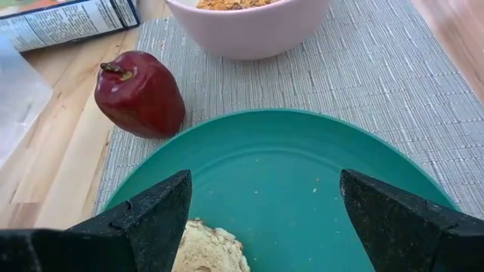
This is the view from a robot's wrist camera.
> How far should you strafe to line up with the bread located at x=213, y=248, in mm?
31 mm left
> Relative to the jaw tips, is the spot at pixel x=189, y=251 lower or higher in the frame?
lower
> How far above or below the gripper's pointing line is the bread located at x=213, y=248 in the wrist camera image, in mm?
72 mm down
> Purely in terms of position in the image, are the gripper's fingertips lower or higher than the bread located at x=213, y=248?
higher
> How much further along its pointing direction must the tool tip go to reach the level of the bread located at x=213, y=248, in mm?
34 mm
